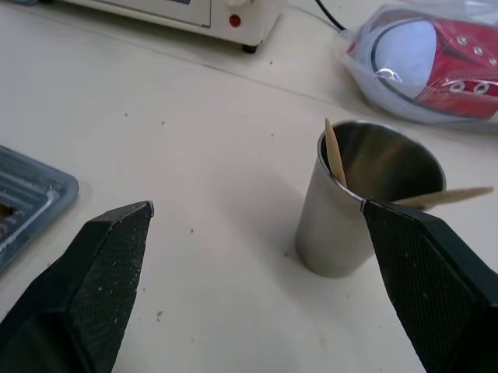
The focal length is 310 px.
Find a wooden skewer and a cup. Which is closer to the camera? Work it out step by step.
Wooden skewer: pixel (332, 147), depth ≈ 15.5 cm
Cup: pixel (370, 157), depth ≈ 17.6 cm
Compare the depths: 15.5 < 17.6
Answer: wooden skewer
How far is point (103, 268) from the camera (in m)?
0.067
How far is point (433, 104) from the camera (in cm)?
28.9
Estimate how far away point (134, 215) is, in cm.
8.6
